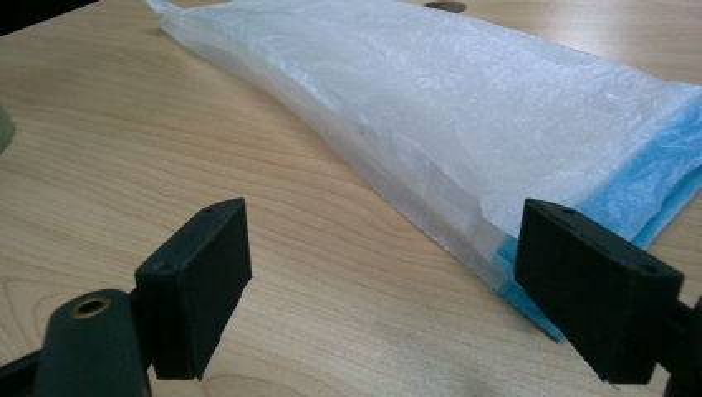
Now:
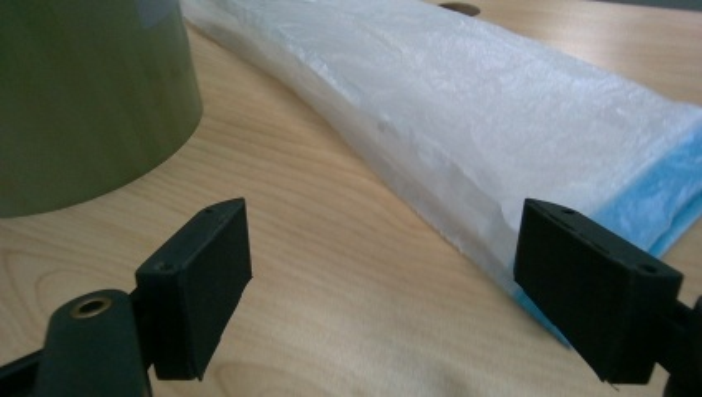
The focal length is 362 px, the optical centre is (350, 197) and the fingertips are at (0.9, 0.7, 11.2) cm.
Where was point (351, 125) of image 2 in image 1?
[334, 131]
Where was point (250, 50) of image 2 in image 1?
[238, 65]
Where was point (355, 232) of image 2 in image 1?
[340, 237]
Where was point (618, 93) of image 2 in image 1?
[607, 77]
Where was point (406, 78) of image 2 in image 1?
[389, 80]
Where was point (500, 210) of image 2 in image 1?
[480, 205]
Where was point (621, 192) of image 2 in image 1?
[610, 178]
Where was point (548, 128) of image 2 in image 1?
[535, 118]
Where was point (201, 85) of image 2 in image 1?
[191, 104]
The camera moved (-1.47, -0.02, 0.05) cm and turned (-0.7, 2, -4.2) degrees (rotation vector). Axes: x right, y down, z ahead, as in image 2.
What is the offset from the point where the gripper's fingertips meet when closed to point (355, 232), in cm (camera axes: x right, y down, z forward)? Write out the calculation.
Same point in image 1: (340, 237)
Lens distortion: small
Without the rotation = (340, 237) rotated by (0.7, -2, 4.2) degrees = (325, 231)
Disparity in x = 325 - 355 = -30 px
Pixels from centre = 325 - 350 = -25 px
Depth = (focal length * move right - pixels from centre * move ahead) / disparity = (362 * (-1.47) - (-25) * 0.05) / (-30) = (-532.14 - (-1.25)) / (-30) = -530.89 / (-30) = 17.7 cm
Right of the camera = (x - centre x) * depth / focal length = (355 - 350) * 17.7 / 362 = 0.2 cm
Down from the camera = (y - centre y) * depth / focal length = (232 - 197) * 17.7 / 362 = 1.7 cm
Offset = (right, down, depth) - fingertips = (0.2, 1.7, 17.7) - (0.9, 0.7, 11.2) = (-0.7, 1.0, 6.5) cm
If I closed now, would that point be between the fingertips? no
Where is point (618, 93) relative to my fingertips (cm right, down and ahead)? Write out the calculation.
Same point in image 1: (607, 77)
Lens distortion: small
Without the rotation = (607, 77) rotated by (0.7, -2, 4.2) degrees = (597, 93)
Disparity in x = 597 - 618 = -21 px
Pixels from centre = 597 - 350 = 247 px
Depth = (focal length * move right - pixels from centre * move ahead) / disparity = (362 * (-1.47) - 247 * 0.05) / (-21) = (-532.14 - 12.35) / (-21) = -544.49 / (-21) = 25.9 cm
Right of the camera ≈ 19.4 cm
Down from the camera ≈ -7.6 cm
Offset = (right, down, depth) - fingertips = (19.4, -7.6, 25.9) - (0.9, 0.7, 11.2) = (18.5, -8.3, 14.7) cm
If I closed now, would that point be between the fingertips? no
